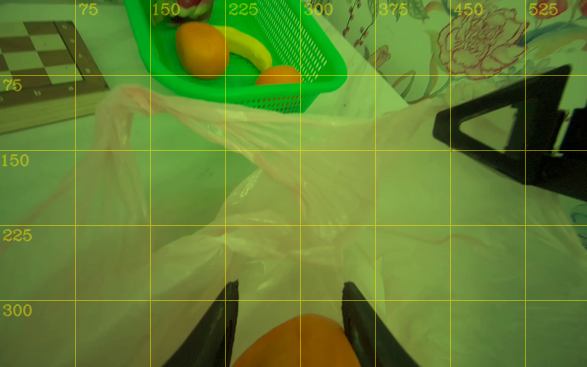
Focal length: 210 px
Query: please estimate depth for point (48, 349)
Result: about 153 mm
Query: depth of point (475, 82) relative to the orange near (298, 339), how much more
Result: about 401 mm
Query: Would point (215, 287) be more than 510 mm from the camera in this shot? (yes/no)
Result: no
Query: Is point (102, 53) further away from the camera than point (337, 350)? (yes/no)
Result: yes
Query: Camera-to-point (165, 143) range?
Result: about 263 mm
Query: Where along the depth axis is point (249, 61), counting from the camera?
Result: about 386 mm
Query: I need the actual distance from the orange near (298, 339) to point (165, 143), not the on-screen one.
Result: about 263 mm
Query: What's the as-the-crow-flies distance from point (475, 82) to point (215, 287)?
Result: about 658 mm
